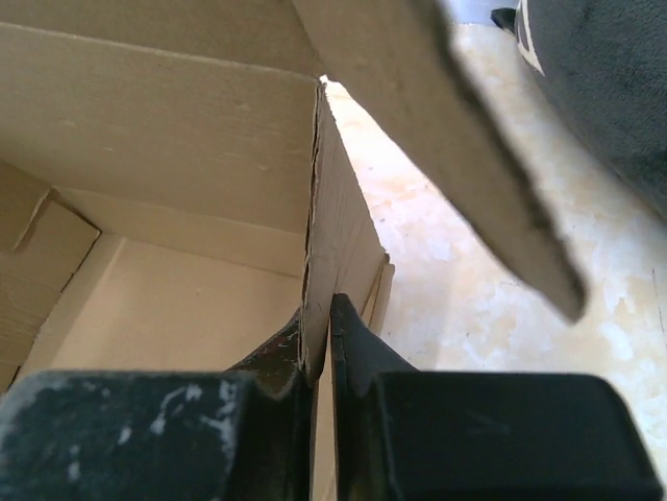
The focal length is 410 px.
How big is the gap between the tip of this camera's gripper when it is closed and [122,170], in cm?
13.5

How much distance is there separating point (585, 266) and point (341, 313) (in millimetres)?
243

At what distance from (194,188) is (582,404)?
19.9 centimetres

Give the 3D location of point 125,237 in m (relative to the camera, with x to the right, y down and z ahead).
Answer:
(-0.177, -0.014, 0.346)

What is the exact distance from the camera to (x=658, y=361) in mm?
255

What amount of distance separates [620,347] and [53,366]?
0.40m

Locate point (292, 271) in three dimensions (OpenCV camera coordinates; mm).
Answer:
(-30, 13, 298)

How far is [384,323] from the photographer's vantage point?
287 millimetres

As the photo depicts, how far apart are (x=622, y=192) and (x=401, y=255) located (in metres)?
0.17

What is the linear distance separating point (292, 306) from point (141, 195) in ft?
0.41

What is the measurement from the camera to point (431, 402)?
0.04 meters

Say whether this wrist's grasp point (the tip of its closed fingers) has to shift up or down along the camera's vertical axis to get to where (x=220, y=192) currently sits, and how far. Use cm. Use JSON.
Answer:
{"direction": "up", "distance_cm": 5.0}

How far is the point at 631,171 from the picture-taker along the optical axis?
0.25 m

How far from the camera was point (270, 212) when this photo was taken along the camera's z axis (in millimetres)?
209

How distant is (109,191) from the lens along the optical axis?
0.24 m

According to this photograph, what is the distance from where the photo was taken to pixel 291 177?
0.551ft

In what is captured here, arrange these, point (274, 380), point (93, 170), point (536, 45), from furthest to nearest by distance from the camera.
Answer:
point (536, 45) > point (93, 170) > point (274, 380)

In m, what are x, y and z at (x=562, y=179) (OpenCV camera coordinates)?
(0.180, -0.059, 0.319)

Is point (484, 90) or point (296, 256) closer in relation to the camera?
point (296, 256)

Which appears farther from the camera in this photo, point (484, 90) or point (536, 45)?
point (484, 90)

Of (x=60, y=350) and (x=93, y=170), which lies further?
(x=60, y=350)

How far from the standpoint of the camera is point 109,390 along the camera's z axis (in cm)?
3.3

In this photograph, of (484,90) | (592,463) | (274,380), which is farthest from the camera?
(484,90)

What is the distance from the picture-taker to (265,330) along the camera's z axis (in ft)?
0.97

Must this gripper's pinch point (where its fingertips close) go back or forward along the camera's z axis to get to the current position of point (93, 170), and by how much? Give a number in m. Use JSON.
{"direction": "forward", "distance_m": 0.071}

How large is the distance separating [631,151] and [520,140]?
0.360 ft

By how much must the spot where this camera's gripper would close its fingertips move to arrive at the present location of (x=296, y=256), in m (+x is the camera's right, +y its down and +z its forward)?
(-0.020, -0.019, 0.117)
